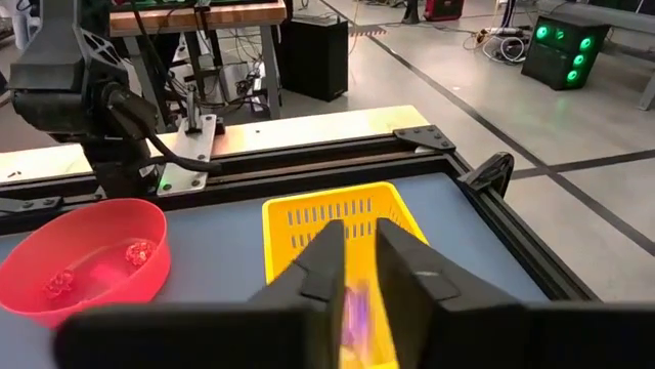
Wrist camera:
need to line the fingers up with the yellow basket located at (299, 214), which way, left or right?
Left!
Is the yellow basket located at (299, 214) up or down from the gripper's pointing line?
The gripper should go down.
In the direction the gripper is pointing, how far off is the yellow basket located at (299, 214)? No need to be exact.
Around 16 cm forward.
